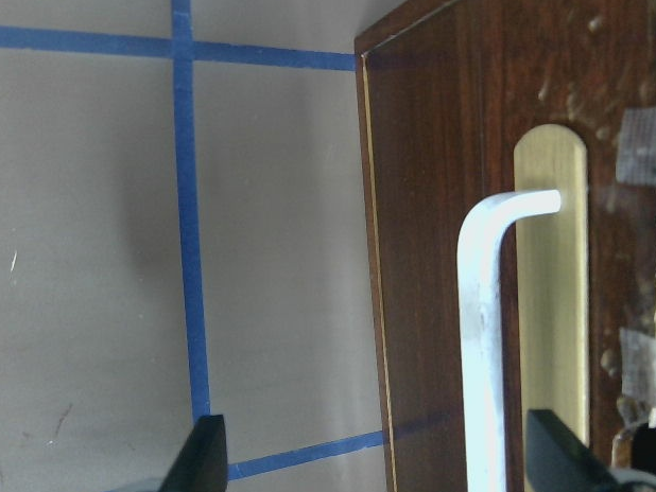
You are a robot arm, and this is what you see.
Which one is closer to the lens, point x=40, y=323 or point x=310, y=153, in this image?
point x=40, y=323
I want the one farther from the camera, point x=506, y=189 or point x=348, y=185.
point x=348, y=185
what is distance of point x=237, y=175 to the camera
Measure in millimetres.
276 millimeters
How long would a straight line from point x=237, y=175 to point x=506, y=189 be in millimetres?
151 millimeters
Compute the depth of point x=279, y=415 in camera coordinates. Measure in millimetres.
299 millimeters
